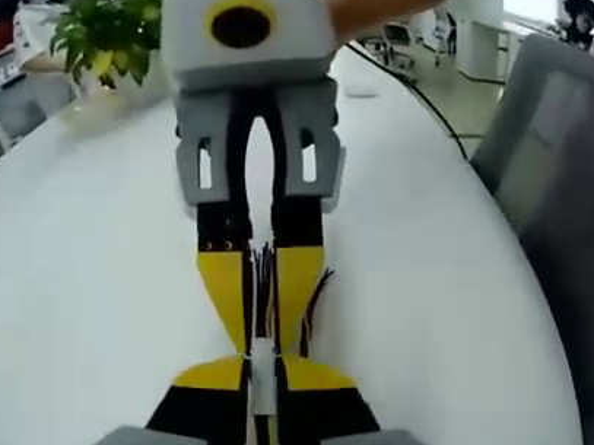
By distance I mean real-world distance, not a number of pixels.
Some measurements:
Q1. The spot at [81, 19] from the spot at [475, 50], distance? Reply in plain English.
A1. Straight-line distance, the spot at [81, 19] to the spot at [475, 50]: 3856 mm.

Q2. Give the depth of the spot at [447, 410] relative to the camera. Use a full sentence.
A2. The depth of the spot at [447, 410] is 137 mm.

Q3. Is the spot at [475, 50] less than 7000 mm out from the lens? (Y/N)
A3. Y

